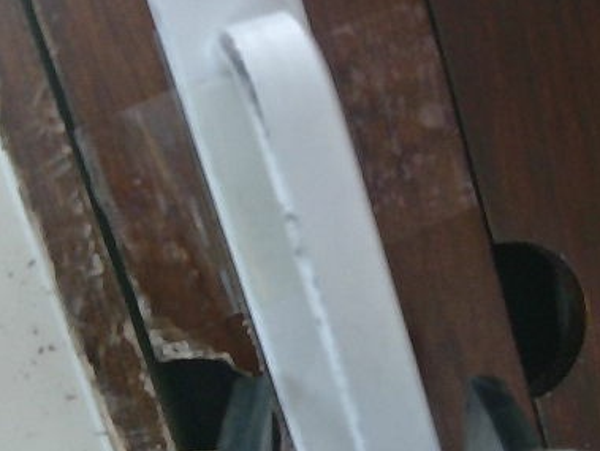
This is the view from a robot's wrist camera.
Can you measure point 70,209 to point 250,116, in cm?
4.7 cm
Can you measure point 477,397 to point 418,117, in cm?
6.1 cm
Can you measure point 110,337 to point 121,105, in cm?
4.7 cm
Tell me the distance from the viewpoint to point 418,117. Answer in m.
0.161 m
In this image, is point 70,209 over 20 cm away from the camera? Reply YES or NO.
NO
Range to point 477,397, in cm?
13.8 cm
